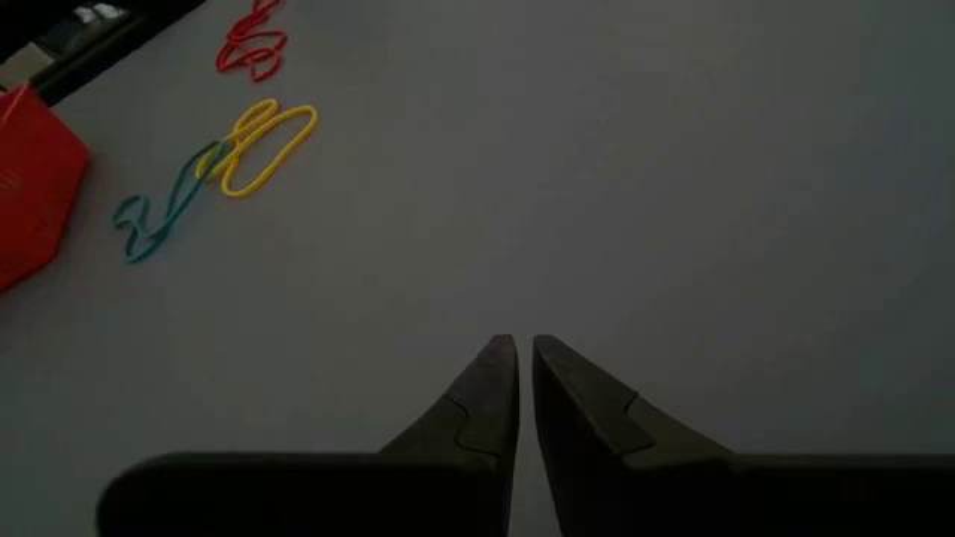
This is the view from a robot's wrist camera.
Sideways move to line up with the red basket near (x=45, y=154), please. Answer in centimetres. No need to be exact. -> 31 centimetres left or so.
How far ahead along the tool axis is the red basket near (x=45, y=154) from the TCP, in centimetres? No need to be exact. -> 24 centimetres in the pointing direction.
